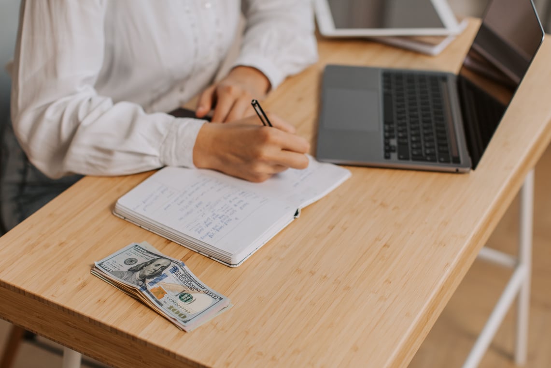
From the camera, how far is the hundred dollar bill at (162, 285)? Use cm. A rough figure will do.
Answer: 102
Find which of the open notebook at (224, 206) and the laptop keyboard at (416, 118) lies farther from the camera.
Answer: laptop keyboard
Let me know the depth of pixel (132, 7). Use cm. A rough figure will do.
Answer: 130
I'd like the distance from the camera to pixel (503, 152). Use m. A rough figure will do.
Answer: 1.25
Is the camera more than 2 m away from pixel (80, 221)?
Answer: nope
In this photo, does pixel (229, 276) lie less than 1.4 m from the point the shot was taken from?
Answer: yep
